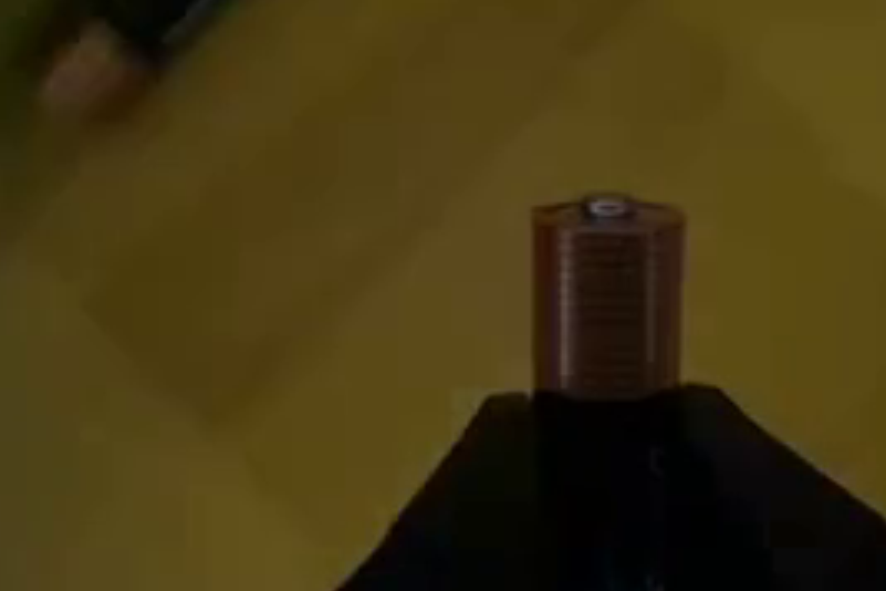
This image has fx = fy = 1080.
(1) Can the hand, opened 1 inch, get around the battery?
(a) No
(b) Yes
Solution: b
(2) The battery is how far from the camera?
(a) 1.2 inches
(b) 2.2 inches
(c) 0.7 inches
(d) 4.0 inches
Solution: d
